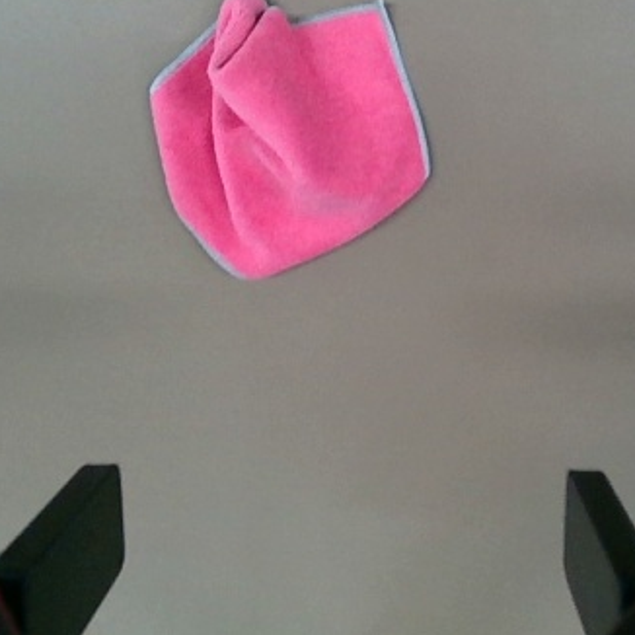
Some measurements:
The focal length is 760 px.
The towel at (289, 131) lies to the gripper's left.
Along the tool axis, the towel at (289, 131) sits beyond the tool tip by 0.314 m.
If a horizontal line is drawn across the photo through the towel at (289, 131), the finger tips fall below it.
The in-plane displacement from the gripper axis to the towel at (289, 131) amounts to 0.055 m left and 0.073 m up.
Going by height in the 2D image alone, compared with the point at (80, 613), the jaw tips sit higher.
